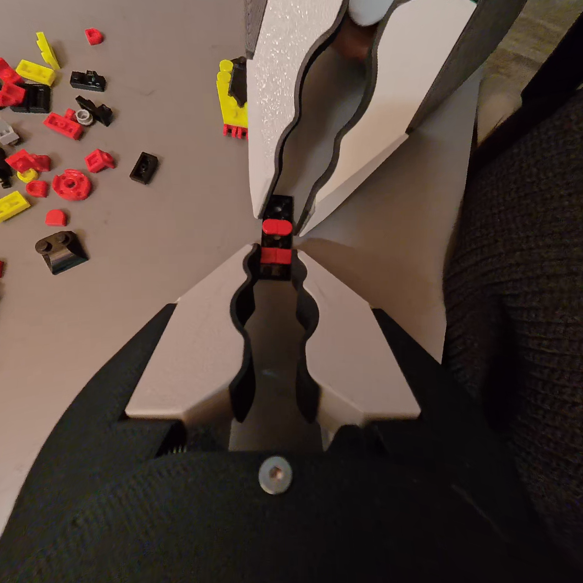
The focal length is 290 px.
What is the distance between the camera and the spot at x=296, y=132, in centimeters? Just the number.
17.0
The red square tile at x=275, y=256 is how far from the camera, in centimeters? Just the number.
14.9
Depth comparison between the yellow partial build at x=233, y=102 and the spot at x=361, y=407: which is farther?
yellow partial build at x=233, y=102
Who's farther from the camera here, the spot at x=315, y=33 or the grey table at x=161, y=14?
grey table at x=161, y=14
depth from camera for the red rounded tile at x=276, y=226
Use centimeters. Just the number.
15.0
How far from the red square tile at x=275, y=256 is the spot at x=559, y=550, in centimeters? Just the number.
20.1
